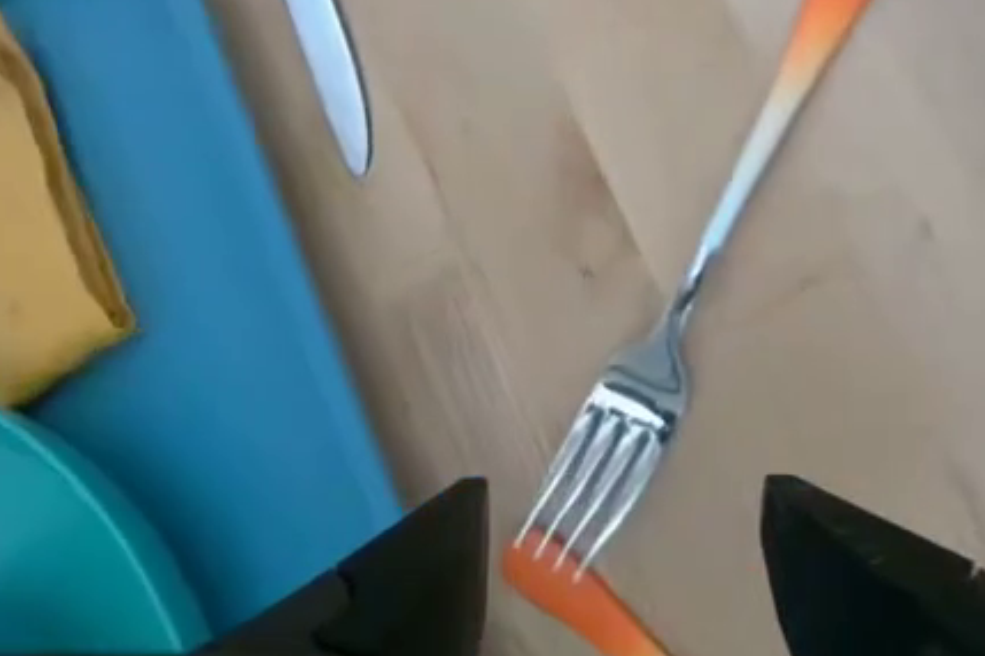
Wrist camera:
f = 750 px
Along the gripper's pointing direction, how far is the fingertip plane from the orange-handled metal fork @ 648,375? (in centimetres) around 9.6 centimetres
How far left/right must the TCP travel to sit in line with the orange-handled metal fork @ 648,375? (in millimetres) 15 millimetres right
